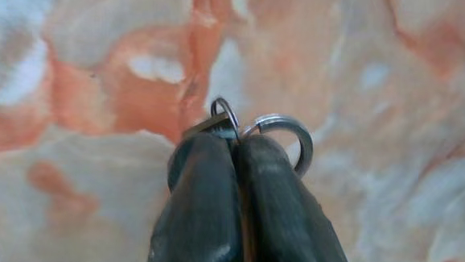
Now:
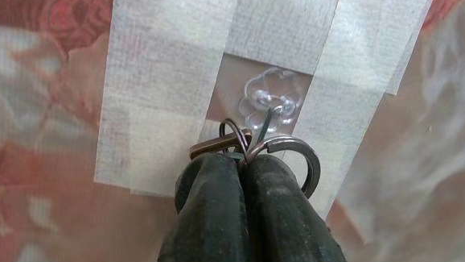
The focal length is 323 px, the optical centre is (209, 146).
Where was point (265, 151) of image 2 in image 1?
moved
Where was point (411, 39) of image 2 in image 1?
out of view
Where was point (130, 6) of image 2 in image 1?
out of view
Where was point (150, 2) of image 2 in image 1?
out of view
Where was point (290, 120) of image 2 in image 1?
moved
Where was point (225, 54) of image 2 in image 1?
out of view
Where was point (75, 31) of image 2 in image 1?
out of view
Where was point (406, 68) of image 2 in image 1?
out of view
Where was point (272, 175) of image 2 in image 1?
on the gripper
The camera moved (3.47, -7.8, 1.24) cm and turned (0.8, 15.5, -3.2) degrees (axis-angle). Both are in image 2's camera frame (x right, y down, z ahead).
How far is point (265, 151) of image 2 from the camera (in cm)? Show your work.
In image 1: it moved, so can't triangulate
Depth by eye ≈ 12.5 cm
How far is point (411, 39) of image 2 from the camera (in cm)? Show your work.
In image 1: out of view, so can't triangulate
Depth by eye ≈ 11.6 cm
